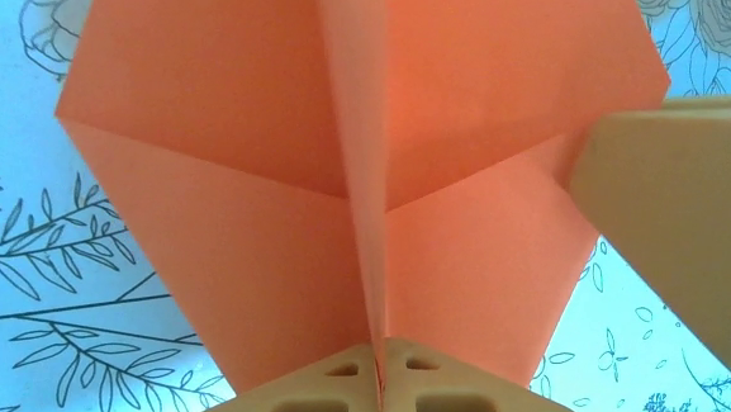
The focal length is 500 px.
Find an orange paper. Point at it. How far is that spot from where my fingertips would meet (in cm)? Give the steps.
Where the fingertips would meet: at (382, 366), depth: about 9.3 cm
Orange paper: at (340, 79), depth: about 8.3 cm
Ahead = object depth - fingertip depth = 8.3 - 9.3 = -1.0 cm
Right of the fingertips: about -0.7 cm
Down from the fingertips: about -5.2 cm
Distance = sqrt(ahead^2 + right^2 + down^2) = sqrt((-1.0)^2 + (-0.7)^2 + (-5.2)^2) = 5.3 cm
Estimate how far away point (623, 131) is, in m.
0.078
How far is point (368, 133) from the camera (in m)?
0.085
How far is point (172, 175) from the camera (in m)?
0.084
